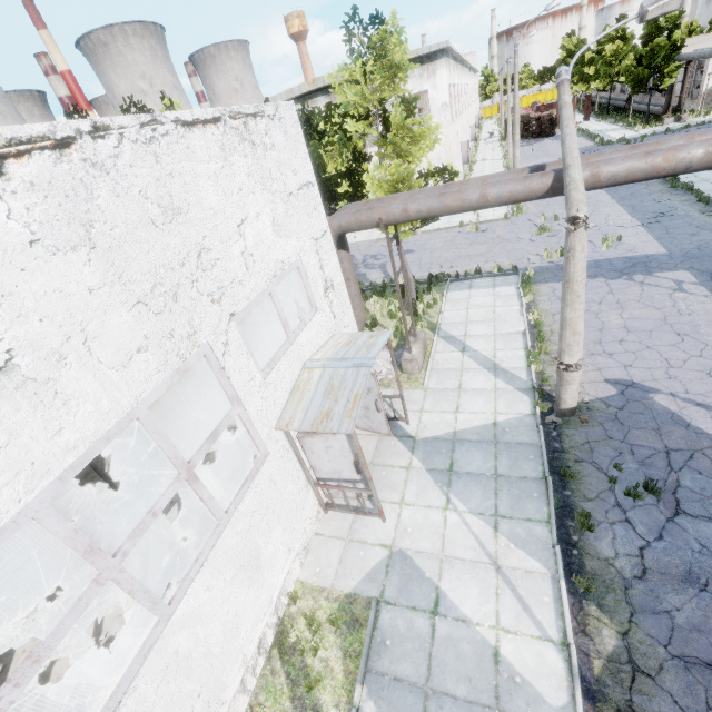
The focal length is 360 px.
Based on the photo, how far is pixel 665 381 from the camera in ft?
29.9

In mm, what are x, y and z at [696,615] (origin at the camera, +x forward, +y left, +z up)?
(5363, -5137, -3914)

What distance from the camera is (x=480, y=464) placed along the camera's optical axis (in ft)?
27.7

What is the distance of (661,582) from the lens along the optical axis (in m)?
5.75

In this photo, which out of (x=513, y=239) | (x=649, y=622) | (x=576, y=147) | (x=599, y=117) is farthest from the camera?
(x=599, y=117)

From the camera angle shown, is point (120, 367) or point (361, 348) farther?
point (361, 348)

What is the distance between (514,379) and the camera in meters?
10.5

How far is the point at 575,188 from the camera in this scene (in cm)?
715

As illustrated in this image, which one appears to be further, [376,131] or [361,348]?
[376,131]

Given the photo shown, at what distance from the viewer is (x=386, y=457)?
928 centimetres

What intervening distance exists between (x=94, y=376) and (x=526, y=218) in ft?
78.8

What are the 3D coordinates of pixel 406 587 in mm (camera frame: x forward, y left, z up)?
(6645, -945, -4329)

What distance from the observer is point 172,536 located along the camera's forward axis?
876cm

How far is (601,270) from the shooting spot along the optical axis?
1445 centimetres

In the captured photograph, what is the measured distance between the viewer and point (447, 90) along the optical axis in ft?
81.7

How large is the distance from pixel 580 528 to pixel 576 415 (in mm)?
3161

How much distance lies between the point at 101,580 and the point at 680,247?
66.6 feet

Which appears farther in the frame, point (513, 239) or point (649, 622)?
point (513, 239)

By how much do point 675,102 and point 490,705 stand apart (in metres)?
56.9

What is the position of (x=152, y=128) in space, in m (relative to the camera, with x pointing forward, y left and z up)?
(4.52, 2.58, 2.89)

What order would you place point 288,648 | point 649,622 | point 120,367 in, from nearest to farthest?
point 120,367 < point 649,622 < point 288,648

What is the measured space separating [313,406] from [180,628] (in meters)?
3.66

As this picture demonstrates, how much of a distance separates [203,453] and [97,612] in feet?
19.1
